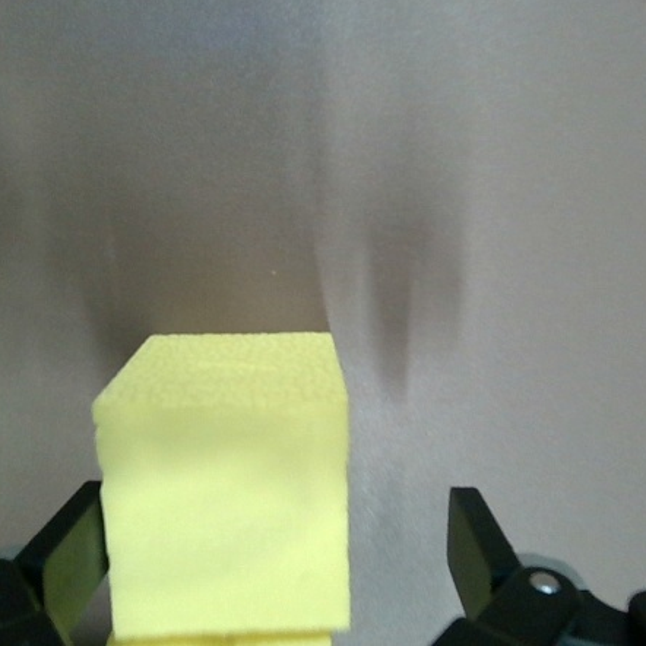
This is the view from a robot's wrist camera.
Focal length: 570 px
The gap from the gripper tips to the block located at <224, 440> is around 5.1 cm.
